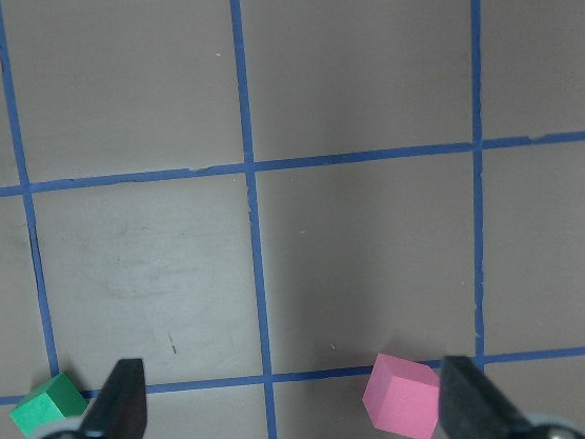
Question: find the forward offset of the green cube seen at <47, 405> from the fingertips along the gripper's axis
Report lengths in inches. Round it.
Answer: ~12 in

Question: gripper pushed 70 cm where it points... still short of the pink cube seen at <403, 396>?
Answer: no

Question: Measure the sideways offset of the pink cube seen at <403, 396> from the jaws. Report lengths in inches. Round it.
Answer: right: 5 in

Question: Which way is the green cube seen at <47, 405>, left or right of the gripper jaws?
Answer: left

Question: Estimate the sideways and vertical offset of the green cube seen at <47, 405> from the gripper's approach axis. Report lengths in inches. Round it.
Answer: left: 9 in / down: 8 in

